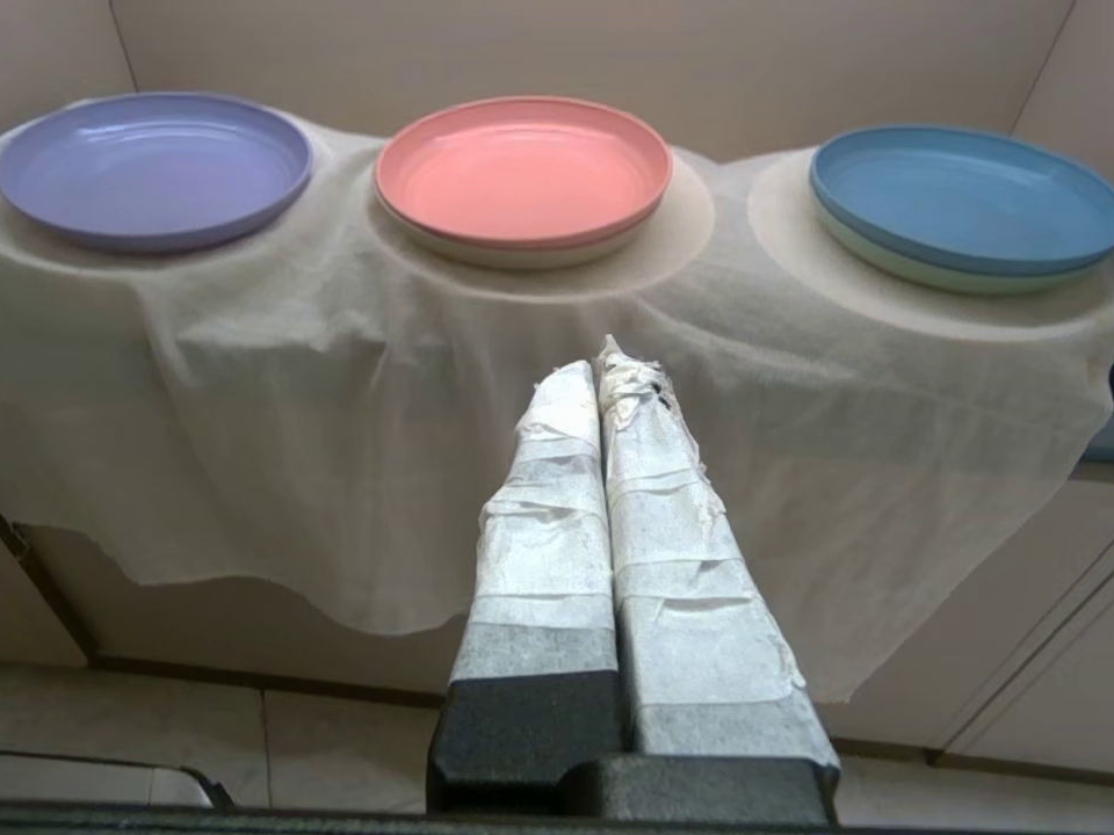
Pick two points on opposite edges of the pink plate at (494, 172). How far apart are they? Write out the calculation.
Actual size ≈ 19.7 cm
Edge pixels: (376, 172), (671, 172)
Apparent size = 671 − 376 = 295 px
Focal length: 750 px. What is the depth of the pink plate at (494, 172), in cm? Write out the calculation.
Depth = focal length × actual size / apparent size = 750 × 19.7 / 295 = 50.1 cm
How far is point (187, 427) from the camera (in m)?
0.47
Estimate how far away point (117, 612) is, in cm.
67.2
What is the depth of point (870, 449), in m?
0.46
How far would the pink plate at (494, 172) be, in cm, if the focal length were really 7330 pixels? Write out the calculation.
Depth = focal length × actual size / apparent size = 7330 × 19.7 / 295 = 489.5 cm
